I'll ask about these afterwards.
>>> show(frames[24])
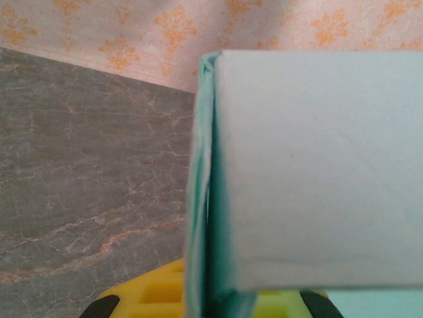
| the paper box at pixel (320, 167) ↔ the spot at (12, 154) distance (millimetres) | 319 |
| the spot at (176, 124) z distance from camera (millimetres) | 393 |
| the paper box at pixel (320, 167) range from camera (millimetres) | 66 |
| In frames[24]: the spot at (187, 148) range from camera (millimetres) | 370 |
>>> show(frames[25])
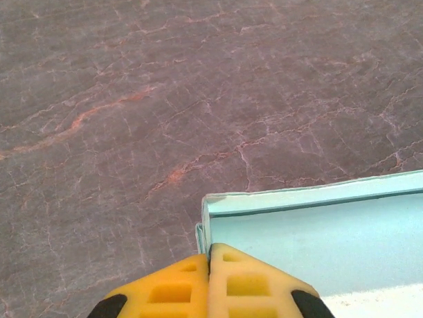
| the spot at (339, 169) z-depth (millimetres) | 237 |
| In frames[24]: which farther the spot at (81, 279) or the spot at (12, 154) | spot at (12, 154) |
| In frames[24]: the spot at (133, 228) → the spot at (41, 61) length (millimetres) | 295 |
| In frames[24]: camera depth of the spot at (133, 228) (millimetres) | 272 |
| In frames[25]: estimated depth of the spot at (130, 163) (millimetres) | 237 |
